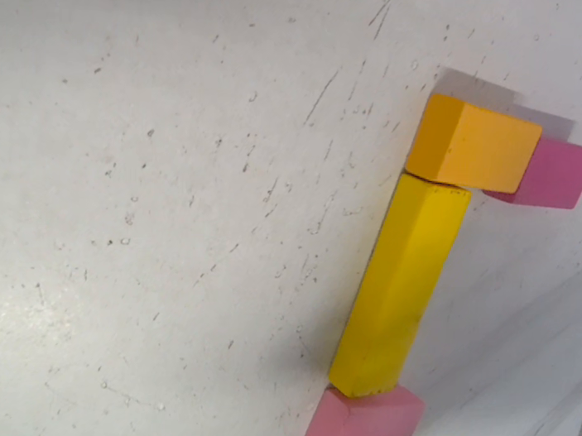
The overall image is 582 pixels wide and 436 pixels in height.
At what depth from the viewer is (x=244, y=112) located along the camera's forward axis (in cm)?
17.4

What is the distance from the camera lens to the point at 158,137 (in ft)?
0.514

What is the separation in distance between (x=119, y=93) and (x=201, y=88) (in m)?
0.026

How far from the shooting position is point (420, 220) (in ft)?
0.760

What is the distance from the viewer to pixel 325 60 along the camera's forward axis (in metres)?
0.189

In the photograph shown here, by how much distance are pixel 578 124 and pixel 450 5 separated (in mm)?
133

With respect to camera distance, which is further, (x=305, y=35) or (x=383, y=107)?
(x=383, y=107)

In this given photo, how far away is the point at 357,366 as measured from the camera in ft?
0.808

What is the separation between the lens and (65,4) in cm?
12.6

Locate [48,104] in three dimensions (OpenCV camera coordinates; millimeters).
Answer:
(-61, -27, 131)

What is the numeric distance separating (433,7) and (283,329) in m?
0.124

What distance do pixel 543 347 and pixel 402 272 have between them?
0.211 m

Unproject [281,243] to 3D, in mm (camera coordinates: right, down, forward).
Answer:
(-5, 9, 208)

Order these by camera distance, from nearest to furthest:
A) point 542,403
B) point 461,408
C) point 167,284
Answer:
1. point 167,284
2. point 461,408
3. point 542,403

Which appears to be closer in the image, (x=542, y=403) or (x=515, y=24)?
(x=515, y=24)

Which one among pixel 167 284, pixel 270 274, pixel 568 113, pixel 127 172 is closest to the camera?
pixel 127 172

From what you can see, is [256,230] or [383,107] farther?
[383,107]

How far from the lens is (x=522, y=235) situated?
1.071ft

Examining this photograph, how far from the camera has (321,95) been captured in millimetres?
193

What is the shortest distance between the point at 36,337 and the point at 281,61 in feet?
0.354

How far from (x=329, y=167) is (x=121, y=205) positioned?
8.3cm

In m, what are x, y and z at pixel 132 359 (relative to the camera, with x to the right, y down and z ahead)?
(-0.053, 0.044, 0.180)

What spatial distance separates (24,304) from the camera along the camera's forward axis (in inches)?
5.74
